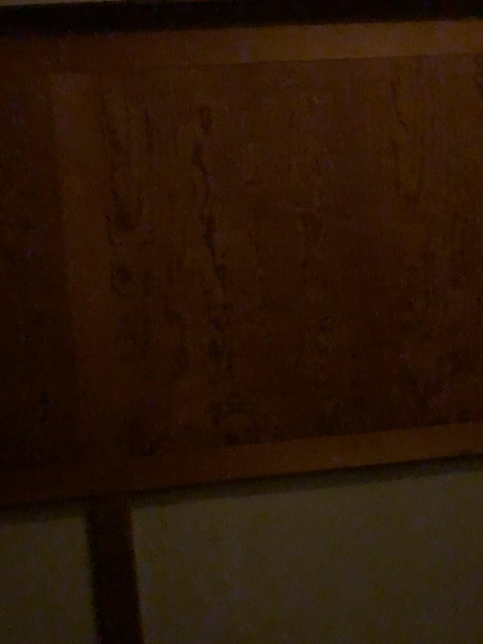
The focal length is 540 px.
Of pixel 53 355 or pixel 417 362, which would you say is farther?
pixel 417 362

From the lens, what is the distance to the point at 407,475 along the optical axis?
1.68 metres

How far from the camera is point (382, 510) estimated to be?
167 centimetres

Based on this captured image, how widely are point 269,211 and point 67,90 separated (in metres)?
0.66

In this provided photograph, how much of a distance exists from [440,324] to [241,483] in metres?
0.77

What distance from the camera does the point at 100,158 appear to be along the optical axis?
152cm

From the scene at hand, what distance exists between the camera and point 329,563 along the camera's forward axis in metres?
1.66

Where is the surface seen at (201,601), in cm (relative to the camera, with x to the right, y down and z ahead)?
(-12, 86, 162)

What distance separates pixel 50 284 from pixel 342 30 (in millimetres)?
1119

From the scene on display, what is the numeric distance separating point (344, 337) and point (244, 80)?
806mm

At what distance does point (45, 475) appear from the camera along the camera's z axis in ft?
5.03

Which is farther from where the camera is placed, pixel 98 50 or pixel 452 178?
pixel 452 178

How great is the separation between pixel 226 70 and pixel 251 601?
5.17ft

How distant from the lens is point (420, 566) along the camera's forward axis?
1.69 meters

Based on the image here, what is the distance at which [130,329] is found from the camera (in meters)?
1.55

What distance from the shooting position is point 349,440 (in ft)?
5.35

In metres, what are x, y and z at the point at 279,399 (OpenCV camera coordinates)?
(0.12, 0.25, 1.60)

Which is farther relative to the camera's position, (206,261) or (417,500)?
(417,500)

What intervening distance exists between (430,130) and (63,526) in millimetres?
1596

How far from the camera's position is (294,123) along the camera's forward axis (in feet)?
5.20

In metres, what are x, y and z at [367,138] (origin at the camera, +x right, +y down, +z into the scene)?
(0.38, -0.53, 1.61)
